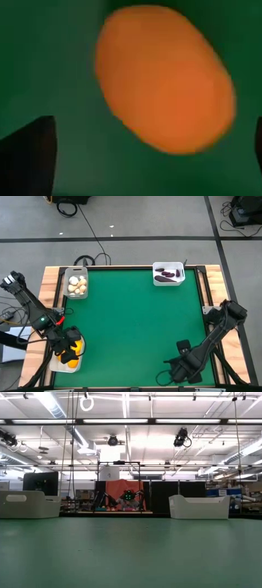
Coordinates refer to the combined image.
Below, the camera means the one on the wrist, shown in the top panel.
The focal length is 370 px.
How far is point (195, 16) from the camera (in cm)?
18.9
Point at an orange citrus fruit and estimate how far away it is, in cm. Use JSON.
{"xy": [164, 77], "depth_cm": 14.7}
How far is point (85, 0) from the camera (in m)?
0.187
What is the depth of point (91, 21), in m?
0.193
